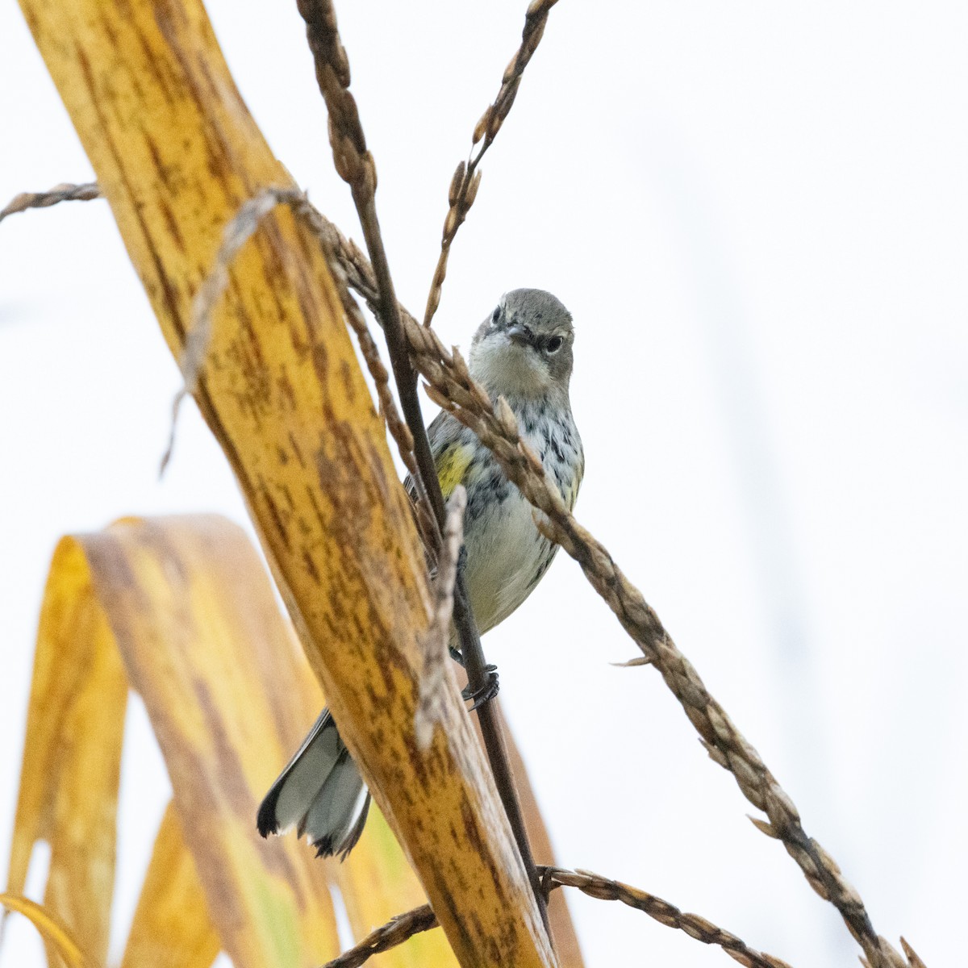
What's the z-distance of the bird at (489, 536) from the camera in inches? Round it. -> 15 inches
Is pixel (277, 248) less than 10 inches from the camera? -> yep
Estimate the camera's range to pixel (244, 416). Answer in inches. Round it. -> 8 inches
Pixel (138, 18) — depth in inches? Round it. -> 8 inches
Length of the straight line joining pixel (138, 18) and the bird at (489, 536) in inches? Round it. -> 8 inches
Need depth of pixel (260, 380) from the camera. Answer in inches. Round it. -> 8 inches
